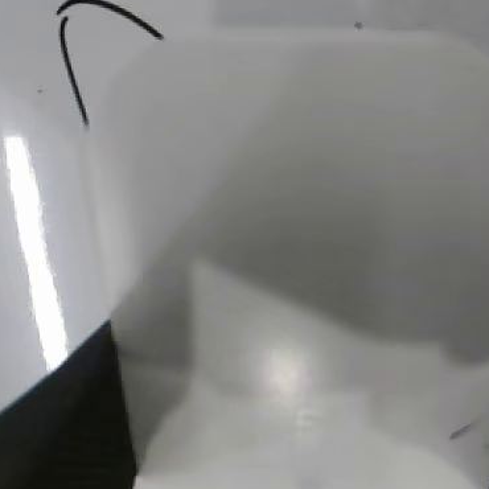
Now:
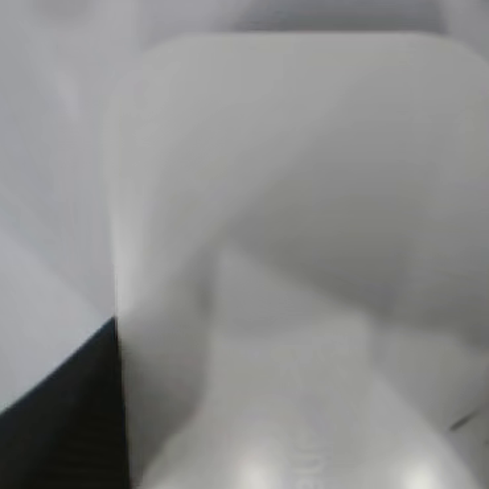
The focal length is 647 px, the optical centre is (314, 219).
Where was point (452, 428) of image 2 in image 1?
moved
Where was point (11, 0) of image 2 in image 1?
out of view
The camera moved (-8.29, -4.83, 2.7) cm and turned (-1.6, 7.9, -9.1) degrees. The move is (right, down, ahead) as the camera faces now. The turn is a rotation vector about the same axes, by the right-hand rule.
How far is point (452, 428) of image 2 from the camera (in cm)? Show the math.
In image 1: it moved, so can't triangulate
Depth ≈ 10.5 cm
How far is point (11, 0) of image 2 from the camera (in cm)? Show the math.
In image 1: out of view, so can't triangulate
Depth ≈ 11.4 cm
